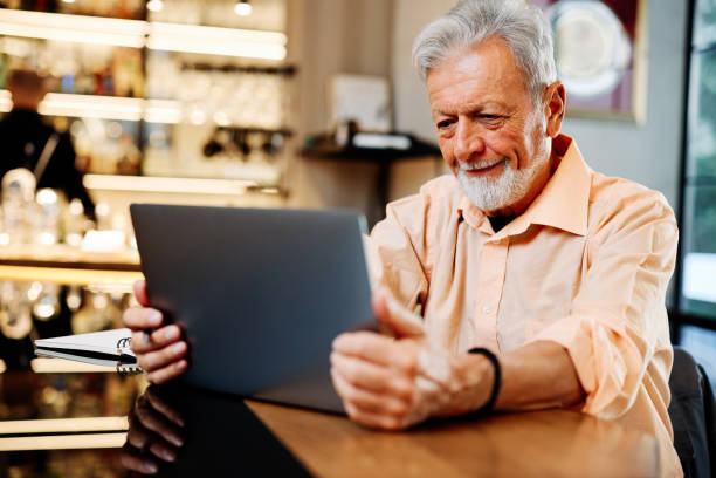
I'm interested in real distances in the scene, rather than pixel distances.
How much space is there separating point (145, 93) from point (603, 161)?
9.18ft

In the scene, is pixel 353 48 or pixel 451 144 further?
pixel 353 48

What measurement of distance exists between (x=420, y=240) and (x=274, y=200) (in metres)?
3.10

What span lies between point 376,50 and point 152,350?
3.91m

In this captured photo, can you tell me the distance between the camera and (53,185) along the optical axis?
13.2ft

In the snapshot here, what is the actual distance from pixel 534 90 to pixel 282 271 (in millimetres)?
740

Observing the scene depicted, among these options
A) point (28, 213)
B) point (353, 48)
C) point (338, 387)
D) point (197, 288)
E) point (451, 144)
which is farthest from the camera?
point (353, 48)

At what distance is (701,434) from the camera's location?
1.20m

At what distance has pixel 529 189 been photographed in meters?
1.36

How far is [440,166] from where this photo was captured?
159 inches

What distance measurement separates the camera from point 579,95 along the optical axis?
3.79m

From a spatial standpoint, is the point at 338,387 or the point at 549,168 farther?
the point at 549,168

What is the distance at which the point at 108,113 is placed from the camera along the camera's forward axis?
428 cm

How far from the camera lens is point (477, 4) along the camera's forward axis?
50.0 inches

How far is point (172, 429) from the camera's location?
0.85m

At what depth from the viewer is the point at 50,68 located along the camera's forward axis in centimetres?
421

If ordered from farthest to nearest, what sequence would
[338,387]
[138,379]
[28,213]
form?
1. [28,213]
2. [138,379]
3. [338,387]

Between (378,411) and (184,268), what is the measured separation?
0.33 m

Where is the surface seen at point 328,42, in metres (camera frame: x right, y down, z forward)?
(-0.20, -1.28, 4.45)

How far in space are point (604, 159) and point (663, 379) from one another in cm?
293

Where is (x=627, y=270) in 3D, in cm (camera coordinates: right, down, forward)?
(41, 5, 104)

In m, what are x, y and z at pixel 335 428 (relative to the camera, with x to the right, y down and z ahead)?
(-0.03, 0.22, 0.78)

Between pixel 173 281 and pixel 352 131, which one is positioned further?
pixel 352 131
